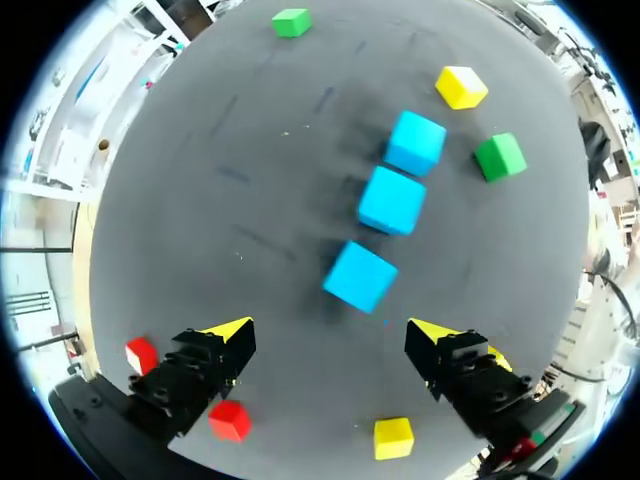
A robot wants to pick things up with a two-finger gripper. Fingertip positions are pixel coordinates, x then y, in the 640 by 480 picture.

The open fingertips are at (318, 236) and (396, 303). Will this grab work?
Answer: Yes

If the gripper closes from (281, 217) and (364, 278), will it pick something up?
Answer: No

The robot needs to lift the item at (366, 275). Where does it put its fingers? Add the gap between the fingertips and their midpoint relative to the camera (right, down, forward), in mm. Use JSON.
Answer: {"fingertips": [[322, 251], [392, 294]], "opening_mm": 54, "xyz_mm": [18, 19, 133]}

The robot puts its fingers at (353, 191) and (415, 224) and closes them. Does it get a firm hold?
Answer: Yes

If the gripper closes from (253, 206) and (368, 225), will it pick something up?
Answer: No

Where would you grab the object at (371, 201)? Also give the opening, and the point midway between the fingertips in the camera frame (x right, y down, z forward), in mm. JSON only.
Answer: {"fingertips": [[346, 190], [422, 223]], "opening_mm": 54, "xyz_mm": [36, -24, 132]}

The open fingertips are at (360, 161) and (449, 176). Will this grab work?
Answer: No

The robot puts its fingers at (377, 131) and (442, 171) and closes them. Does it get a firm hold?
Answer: Yes

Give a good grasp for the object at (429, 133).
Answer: [[374, 135], [443, 166]]

